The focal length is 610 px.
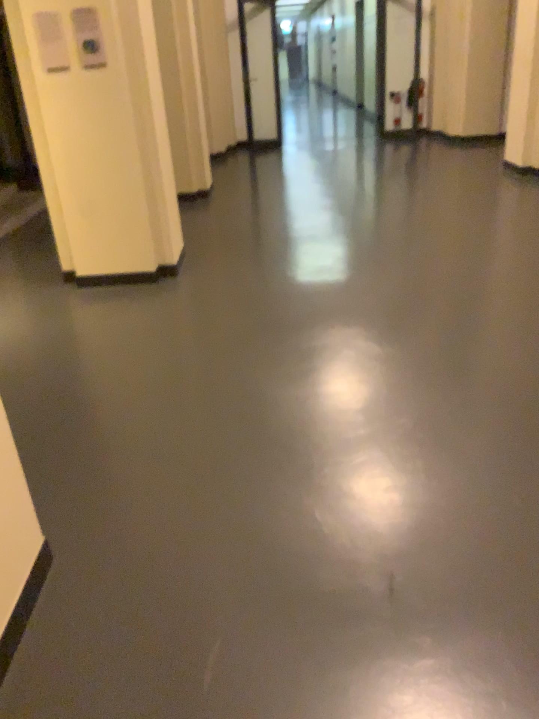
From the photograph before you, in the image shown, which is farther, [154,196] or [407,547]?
[154,196]

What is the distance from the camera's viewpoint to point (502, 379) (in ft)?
9.06

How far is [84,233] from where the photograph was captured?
416cm

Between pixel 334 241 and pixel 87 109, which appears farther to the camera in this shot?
pixel 334 241

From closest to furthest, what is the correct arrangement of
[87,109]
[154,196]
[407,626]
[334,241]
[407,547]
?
[407,626] → [407,547] → [87,109] → [154,196] → [334,241]

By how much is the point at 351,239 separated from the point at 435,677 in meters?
3.83

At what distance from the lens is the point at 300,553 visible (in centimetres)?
188

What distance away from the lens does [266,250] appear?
4.80m

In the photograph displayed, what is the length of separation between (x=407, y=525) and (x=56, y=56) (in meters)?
3.34

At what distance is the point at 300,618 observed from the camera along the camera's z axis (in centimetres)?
166

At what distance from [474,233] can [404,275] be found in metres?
1.06

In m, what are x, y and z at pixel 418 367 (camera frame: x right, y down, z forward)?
(0.72, 0.08, 2.91)

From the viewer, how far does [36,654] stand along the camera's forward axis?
1616 millimetres

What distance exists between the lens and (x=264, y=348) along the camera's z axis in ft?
10.6

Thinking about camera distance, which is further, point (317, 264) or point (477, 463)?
point (317, 264)

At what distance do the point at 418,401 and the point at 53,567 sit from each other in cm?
159

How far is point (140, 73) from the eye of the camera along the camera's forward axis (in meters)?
3.84

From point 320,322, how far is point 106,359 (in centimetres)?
121

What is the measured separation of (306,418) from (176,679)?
49.3 inches

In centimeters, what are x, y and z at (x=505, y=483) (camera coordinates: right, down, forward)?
(83, 46, 211)

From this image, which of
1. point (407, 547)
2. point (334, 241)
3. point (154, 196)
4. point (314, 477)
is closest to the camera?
point (407, 547)

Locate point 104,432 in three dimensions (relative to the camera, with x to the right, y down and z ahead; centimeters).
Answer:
(-70, 34, 258)

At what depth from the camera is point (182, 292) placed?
13.5ft
